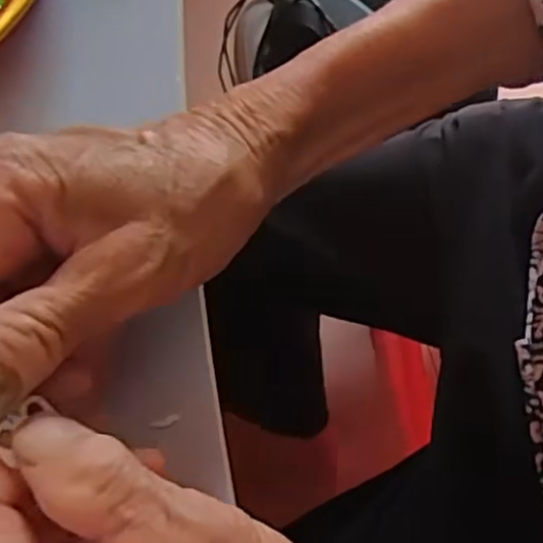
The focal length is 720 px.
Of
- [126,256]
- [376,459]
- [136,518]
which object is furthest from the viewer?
[376,459]

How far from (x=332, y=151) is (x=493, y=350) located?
0.267m

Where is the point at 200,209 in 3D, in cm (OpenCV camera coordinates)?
(-2.0, -1.7, 20.4)

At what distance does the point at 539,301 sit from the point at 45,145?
0.246 m

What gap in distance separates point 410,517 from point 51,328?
14.18 inches

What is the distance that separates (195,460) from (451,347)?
27.5 cm

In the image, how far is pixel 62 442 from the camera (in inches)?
7.33

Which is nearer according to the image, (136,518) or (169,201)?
(136,518)

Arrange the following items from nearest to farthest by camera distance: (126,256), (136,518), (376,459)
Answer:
(136,518) < (126,256) < (376,459)

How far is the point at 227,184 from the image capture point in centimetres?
20.9

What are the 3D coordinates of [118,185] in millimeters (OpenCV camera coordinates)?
(-40, -23, 197)

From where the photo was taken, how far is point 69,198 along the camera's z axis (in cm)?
19.7

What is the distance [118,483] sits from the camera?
0.175 m

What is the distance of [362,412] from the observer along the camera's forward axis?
1007mm

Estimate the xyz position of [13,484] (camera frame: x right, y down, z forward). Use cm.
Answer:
(-6.3, 5.2, 18.7)

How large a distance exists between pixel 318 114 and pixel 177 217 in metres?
0.065

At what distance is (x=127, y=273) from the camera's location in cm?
19.5

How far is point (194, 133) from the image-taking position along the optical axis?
0.705 ft

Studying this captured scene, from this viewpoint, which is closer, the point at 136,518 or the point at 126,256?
the point at 136,518

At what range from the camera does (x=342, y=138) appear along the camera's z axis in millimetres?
247

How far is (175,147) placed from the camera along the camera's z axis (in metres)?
0.209

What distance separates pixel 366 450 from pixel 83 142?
2.826 ft
